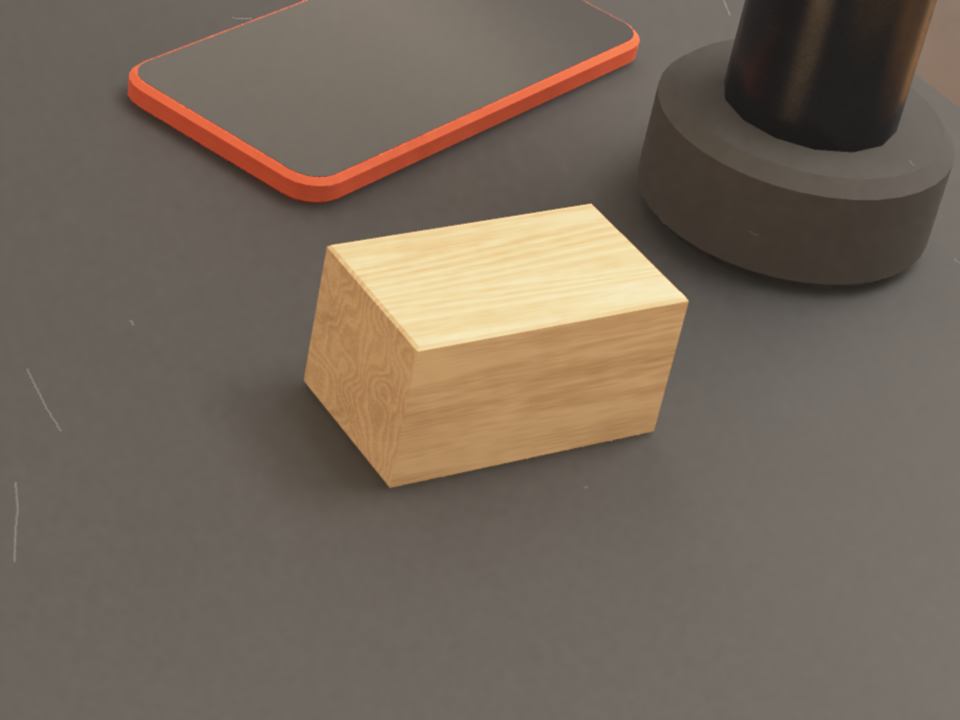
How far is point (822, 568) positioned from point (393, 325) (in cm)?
11.6

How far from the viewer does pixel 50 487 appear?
589 mm

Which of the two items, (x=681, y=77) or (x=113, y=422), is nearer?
(x=113, y=422)

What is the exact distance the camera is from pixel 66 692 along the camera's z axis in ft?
1.759

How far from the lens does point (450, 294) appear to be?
60.8 centimetres

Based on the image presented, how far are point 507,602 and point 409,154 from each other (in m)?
0.182

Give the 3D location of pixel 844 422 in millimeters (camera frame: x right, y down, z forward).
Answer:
(92, 16, 667)

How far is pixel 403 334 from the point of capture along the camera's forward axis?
1.945 ft

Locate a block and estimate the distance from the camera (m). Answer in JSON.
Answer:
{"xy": [491, 342], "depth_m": 0.599}

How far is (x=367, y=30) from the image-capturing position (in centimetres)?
77.6

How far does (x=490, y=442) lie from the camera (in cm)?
61.9

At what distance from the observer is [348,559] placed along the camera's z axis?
587mm

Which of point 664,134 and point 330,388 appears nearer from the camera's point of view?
point 330,388

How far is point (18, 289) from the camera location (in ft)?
2.132

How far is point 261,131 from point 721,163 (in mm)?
125

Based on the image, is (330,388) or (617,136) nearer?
(330,388)

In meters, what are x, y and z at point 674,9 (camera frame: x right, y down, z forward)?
(0.062, -0.112, 0.843)

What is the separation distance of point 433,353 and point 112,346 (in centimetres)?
9.1
